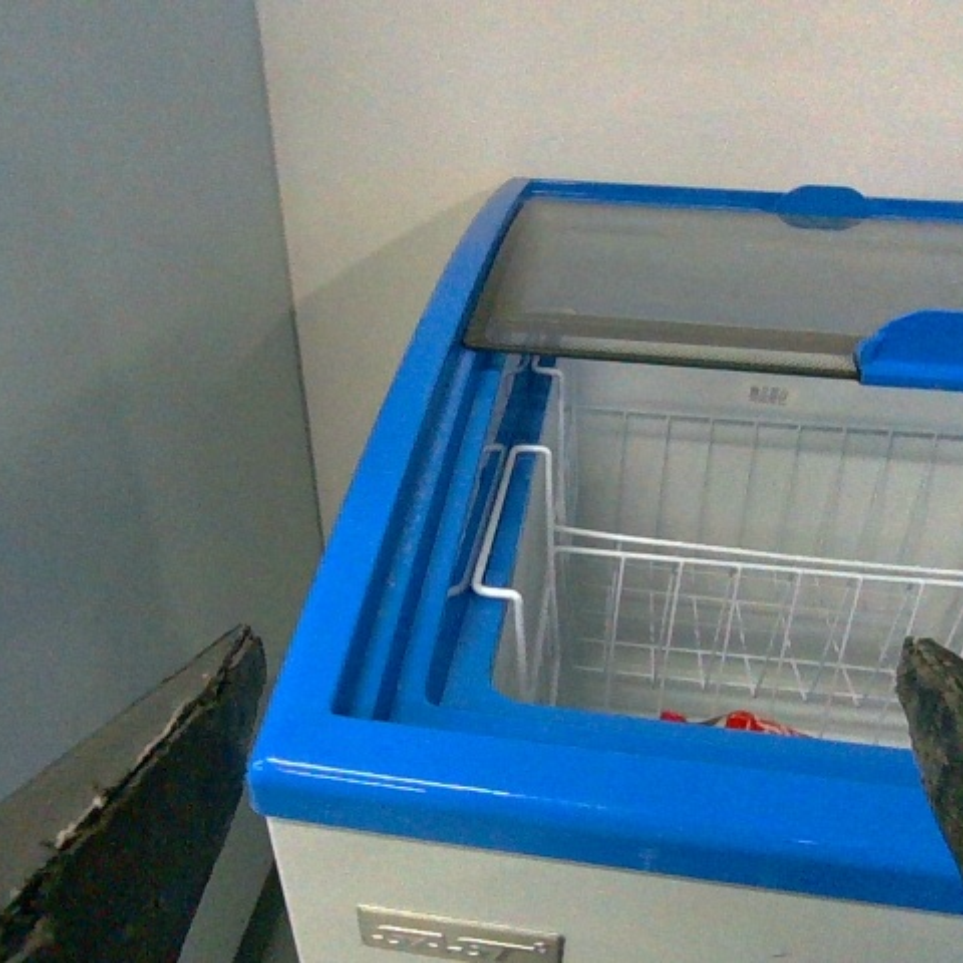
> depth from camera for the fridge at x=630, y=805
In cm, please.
approximately 22 centimetres
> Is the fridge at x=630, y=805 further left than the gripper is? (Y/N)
N
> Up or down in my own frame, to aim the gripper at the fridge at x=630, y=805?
down
